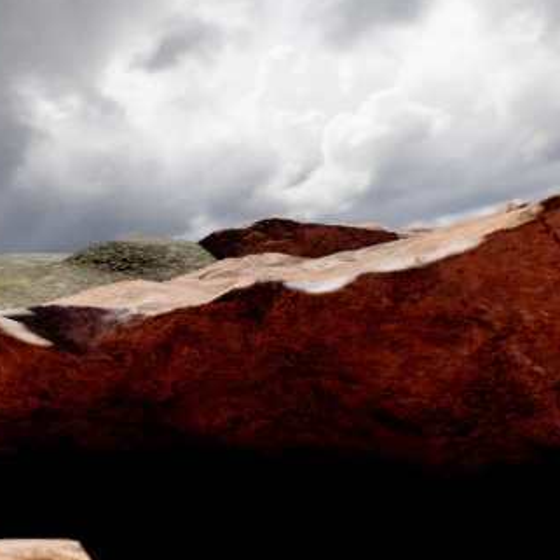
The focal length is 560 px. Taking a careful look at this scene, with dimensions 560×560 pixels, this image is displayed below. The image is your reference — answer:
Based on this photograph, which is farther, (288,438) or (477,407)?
(288,438)

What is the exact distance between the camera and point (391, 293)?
54.8 feet

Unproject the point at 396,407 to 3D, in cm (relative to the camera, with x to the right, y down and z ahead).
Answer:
(334, 382, 1827)

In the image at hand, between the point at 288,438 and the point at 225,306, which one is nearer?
the point at 225,306

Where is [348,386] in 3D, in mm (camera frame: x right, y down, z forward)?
(1940, 3281, 18427)

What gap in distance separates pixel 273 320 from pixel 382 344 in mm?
3267

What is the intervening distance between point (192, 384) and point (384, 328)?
6.60 metres

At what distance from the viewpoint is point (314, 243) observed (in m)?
65.0

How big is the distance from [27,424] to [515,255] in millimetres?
17298

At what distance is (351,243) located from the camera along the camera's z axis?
65.6m

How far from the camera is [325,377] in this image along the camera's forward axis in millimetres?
18580

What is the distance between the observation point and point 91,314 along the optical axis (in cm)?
1919

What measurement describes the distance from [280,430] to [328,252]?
45.5m

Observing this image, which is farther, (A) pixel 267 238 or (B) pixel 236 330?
(A) pixel 267 238

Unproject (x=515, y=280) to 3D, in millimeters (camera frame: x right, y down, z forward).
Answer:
(6338, -58, 17209)

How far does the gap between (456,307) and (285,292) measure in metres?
4.71

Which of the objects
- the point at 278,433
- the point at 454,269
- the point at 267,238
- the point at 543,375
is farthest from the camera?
the point at 267,238

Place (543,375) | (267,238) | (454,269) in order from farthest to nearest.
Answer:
(267,238)
(543,375)
(454,269)

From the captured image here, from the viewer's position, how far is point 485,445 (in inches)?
745

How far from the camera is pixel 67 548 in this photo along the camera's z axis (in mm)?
13077

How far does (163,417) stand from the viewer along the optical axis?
1990 centimetres

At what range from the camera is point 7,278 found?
5609cm

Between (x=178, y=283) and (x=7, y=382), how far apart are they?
8809 millimetres
